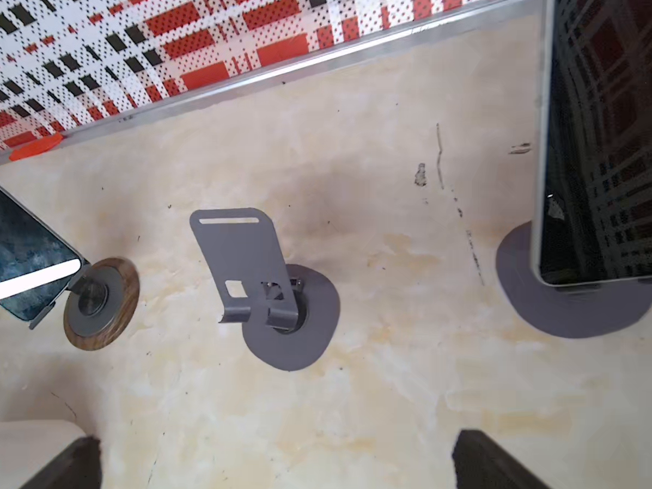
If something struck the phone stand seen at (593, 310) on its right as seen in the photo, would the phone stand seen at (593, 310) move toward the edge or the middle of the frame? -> the middle
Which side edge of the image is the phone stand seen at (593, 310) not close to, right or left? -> left
